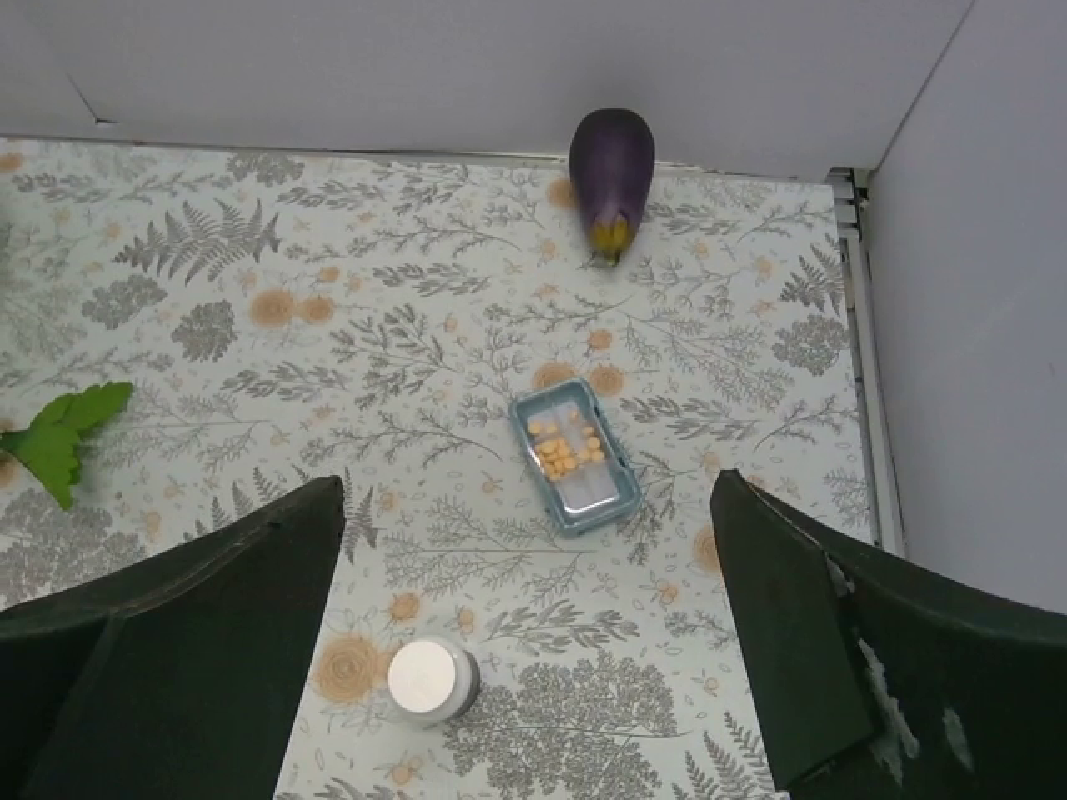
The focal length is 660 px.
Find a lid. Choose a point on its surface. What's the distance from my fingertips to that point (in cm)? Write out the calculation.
Where the fingertips would meet: pixel (528, 491), depth ≈ 14.9 cm
Lid: pixel (424, 665), depth ≈ 37.0 cm
Forward = object depth - fingertip depth = 37.0 - 14.9 = 22.1 cm
Right of the fingertips ≈ -6.1 cm
Down from the fingertips ≈ 12.7 cm
Straight-line distance = √(forward² + right² + down²) = √(22.1² + (-6.1)² + 12.7²) = 26.2 cm
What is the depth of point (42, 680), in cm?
5.9
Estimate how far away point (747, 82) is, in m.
0.563
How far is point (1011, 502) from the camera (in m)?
0.394
